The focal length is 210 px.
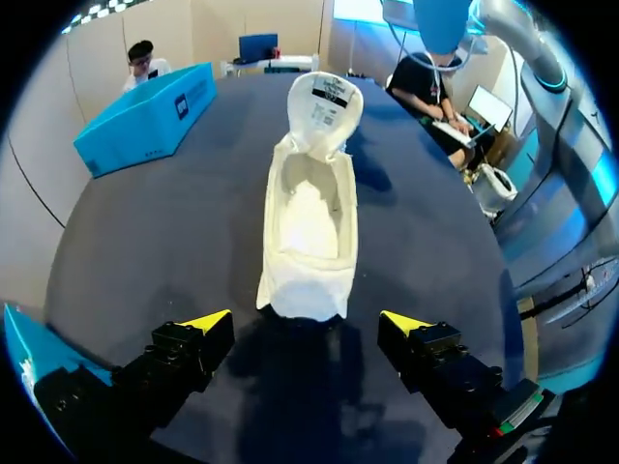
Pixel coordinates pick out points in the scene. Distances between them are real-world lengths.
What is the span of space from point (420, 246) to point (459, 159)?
1.083 m

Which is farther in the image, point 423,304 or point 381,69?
point 381,69

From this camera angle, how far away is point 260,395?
153mm

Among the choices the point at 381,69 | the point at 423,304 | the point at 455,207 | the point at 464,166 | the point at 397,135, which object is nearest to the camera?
the point at 423,304

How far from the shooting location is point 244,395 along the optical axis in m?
0.151

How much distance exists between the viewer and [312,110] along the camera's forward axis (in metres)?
0.167

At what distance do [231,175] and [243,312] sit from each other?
215 mm

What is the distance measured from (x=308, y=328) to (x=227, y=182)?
240 millimetres

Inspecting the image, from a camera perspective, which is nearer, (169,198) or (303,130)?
(303,130)

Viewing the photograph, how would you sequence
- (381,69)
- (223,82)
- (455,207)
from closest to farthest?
1. (455,207)
2. (223,82)
3. (381,69)

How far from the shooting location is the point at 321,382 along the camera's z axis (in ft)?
0.544

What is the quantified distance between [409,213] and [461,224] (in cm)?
11.6

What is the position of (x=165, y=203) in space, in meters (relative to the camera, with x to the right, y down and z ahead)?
(-0.226, -0.053, 0.266)

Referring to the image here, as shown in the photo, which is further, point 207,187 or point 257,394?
point 207,187

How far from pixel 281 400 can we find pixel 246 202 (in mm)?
250

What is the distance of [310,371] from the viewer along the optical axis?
0.563 feet

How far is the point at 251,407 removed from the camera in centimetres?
14.5

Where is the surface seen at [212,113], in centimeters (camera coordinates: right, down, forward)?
(-25.8, -33.3, 43.6)

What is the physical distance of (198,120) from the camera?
0.415 m

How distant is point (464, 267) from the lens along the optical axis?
0.242m

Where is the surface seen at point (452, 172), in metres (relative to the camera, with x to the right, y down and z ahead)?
(0.331, -0.147, 0.367)

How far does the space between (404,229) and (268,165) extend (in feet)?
0.771

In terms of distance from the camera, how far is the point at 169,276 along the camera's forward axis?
0.683 ft
